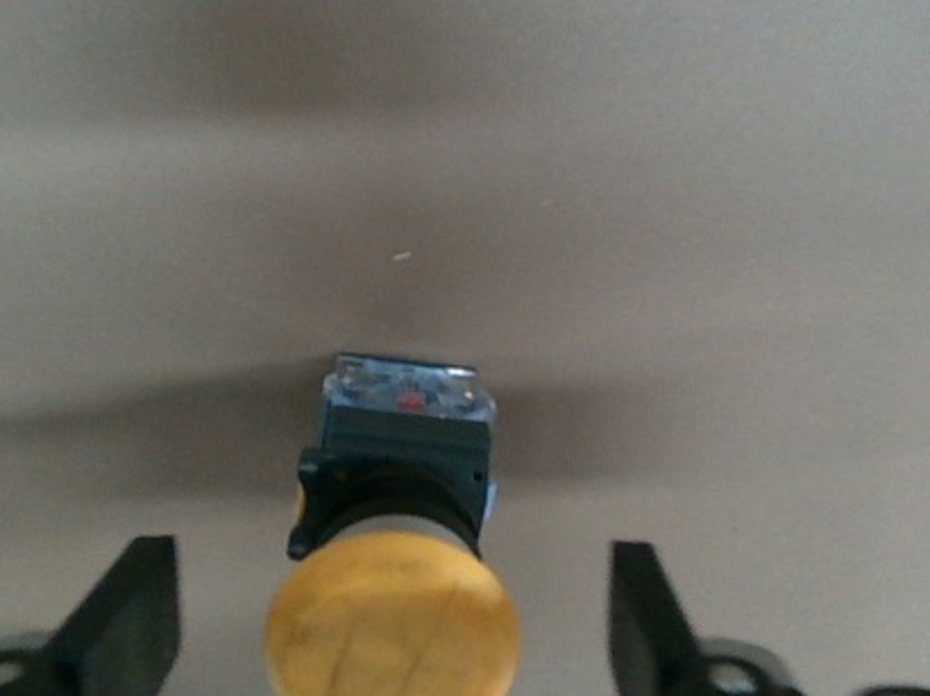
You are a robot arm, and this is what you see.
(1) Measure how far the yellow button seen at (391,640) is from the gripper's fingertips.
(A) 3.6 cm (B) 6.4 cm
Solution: A
